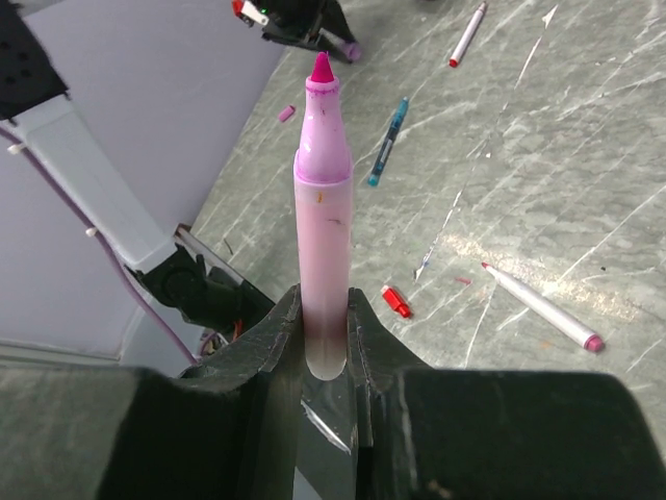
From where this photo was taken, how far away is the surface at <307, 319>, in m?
The depth is 0.125m.
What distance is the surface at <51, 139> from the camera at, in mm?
About 382mm from the camera.
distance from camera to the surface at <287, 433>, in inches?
Roughly 3.6in.
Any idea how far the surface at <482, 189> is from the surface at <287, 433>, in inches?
14.1in
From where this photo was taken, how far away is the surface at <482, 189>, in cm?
I'd say 39.9cm.
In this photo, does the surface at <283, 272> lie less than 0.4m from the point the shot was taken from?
No
